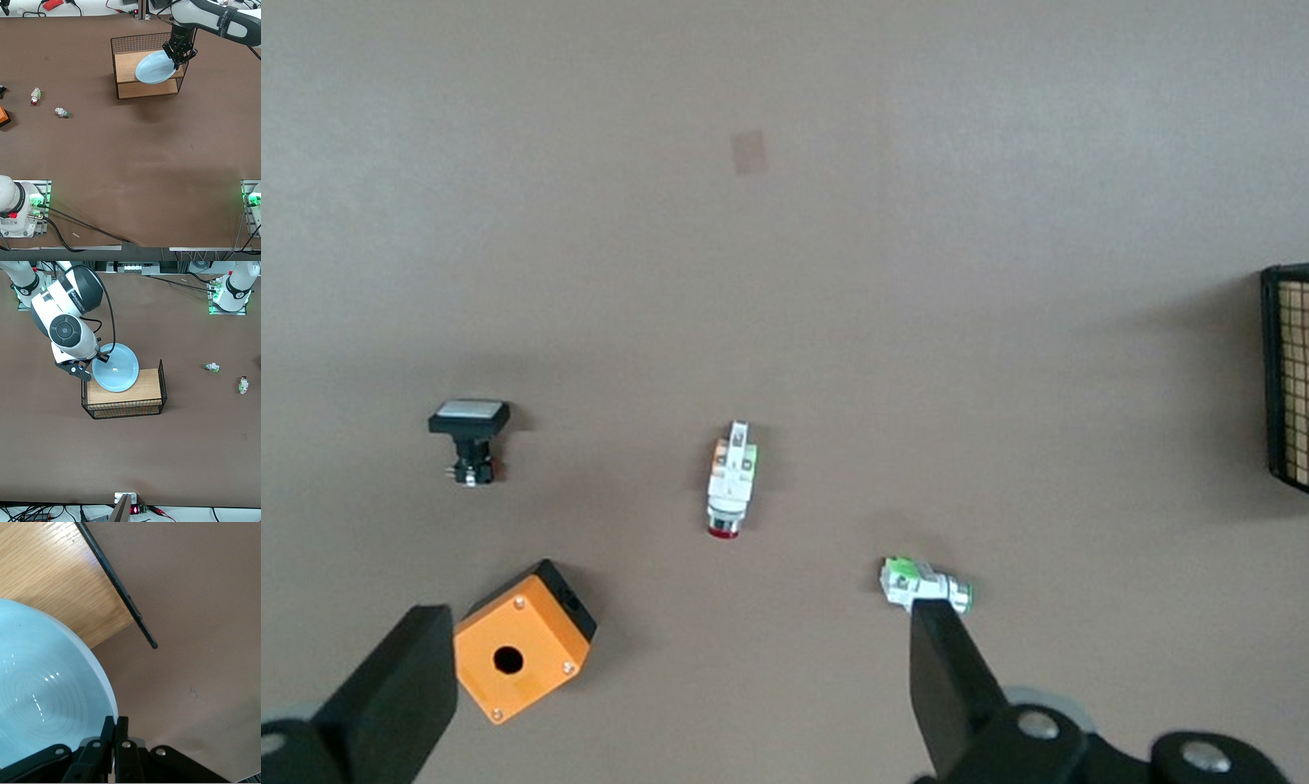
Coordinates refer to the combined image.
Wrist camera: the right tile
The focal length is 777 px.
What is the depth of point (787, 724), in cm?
61.1
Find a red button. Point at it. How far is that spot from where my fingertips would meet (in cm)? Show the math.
Where the fingertips would meet: at (687, 620), depth ≈ 16.4 cm
Red button: at (731, 485), depth ≈ 55.0 cm
Ahead = object depth − fingertip depth = 55.0 − 16.4 = 38.6 cm
Right of the fingertips ≈ 0.7 cm
Down from the fingertips ≈ 5.0 cm
Total distance = √(ahead² + right² + down²) = √(38.6² + 0.7² + 5.0²) = 38.9 cm
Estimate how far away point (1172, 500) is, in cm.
57.7
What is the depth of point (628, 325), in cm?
57.5
